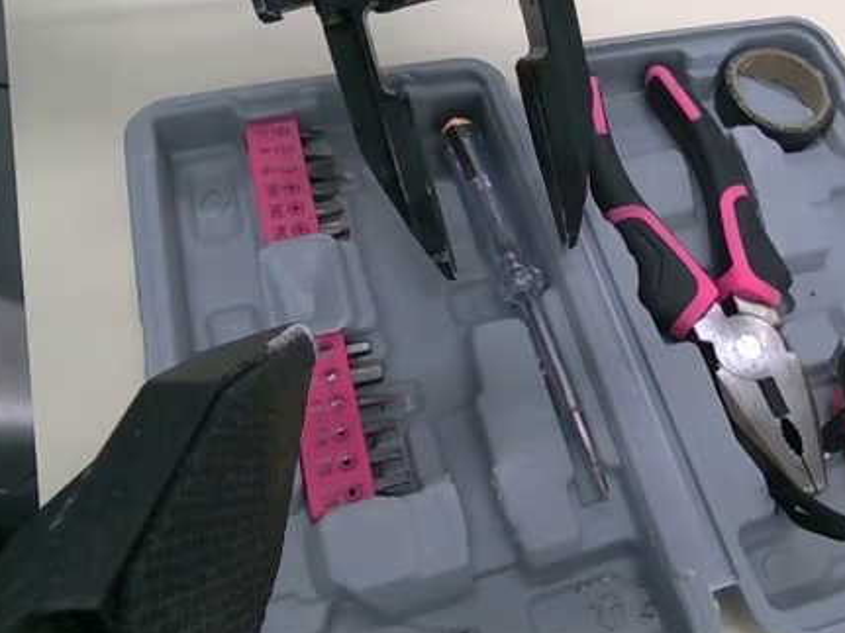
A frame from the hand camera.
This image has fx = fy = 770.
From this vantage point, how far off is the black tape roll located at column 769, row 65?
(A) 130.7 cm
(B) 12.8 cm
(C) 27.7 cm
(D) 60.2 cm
(C) 27.7 cm
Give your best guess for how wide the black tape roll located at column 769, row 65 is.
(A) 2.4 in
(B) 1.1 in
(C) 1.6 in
(C) 1.6 in
